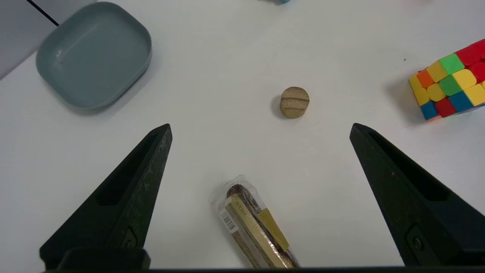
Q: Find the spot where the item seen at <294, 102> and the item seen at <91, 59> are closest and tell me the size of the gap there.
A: 17 cm.
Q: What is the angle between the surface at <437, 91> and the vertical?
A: 2 deg.
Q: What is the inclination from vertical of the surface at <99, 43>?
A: 86 deg.
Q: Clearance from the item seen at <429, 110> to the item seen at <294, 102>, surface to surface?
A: 13 cm.
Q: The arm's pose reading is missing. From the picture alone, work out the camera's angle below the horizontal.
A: 75 deg.
